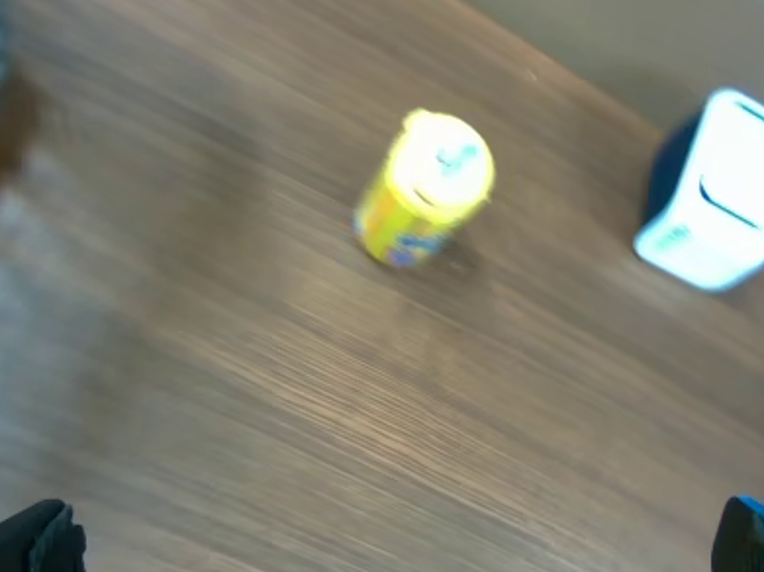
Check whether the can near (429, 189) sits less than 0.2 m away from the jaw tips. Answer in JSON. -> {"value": false}
